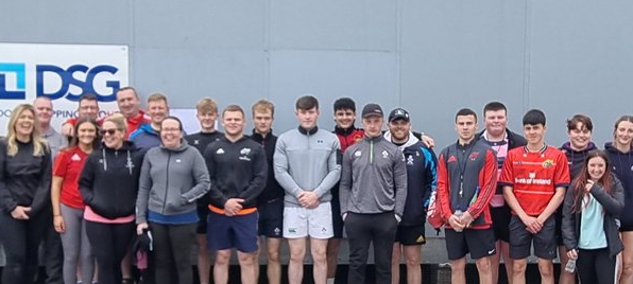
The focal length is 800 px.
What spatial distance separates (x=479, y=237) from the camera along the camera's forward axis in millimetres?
6093

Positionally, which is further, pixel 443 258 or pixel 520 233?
pixel 443 258

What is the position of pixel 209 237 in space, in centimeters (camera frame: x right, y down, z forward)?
(-87, 79, 653)

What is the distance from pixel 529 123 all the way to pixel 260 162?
84.2 inches

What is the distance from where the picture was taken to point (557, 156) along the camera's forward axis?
236 inches

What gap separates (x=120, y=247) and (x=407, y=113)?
258cm

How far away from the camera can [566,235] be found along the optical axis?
5.91 metres

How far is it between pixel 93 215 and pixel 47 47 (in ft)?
5.84

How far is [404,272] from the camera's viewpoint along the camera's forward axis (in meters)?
7.52

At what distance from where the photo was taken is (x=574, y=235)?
590 centimetres

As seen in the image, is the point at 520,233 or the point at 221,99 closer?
the point at 520,233

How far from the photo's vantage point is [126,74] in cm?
732

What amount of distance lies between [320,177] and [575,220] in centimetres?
202

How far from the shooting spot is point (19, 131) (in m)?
6.58

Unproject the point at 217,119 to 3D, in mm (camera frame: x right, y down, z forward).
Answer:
(-864, -196, 7047)

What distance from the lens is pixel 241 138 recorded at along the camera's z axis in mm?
6531

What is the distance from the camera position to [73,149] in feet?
21.9

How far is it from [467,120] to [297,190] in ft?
4.77

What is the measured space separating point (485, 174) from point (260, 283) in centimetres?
280

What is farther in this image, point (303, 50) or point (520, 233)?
point (303, 50)

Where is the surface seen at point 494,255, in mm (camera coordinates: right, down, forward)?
(1409, 903, 6232)
